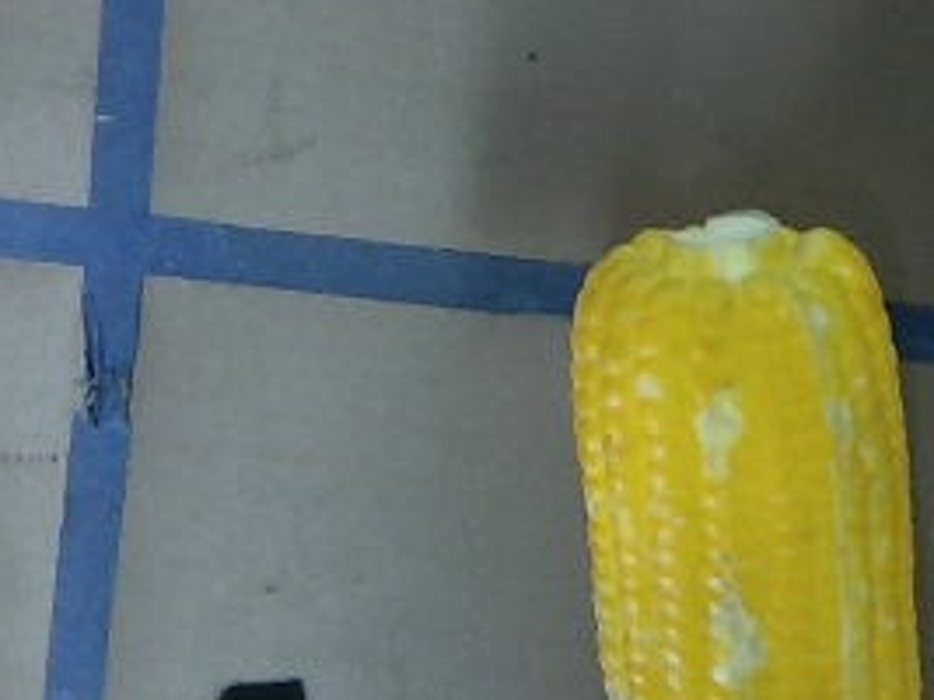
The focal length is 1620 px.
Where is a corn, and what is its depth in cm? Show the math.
Location: (739, 425)
Edges: (597, 611), (910, 580)
Size in pixels = √((910 − 597)² + (611 − 580)²) = 315 px
True size ≈ 4.8 cm
Depth = focal length × true size / size in pixels = 1620 × 4.8 / 315 = 24.7 cm
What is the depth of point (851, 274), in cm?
24.9
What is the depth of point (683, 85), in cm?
27.4
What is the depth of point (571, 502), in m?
0.283
